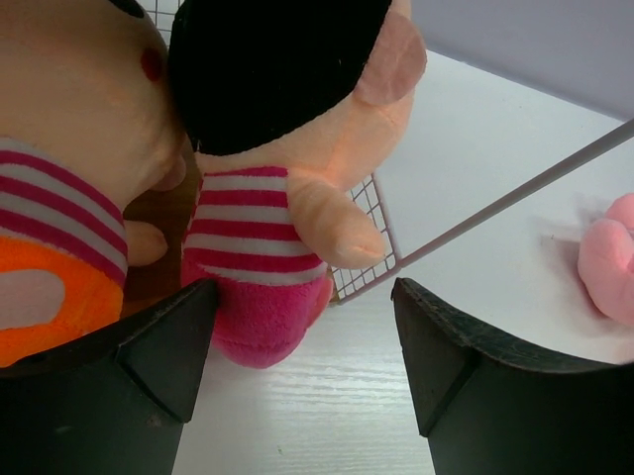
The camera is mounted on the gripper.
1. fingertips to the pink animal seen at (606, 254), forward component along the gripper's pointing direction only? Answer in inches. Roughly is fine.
4 in more.
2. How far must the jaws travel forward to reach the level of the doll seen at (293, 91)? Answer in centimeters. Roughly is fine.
5 cm from the fingertips.
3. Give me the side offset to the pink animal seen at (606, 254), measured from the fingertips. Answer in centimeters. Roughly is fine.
Should be 24 cm to the right.
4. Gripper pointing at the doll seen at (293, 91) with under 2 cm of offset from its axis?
No
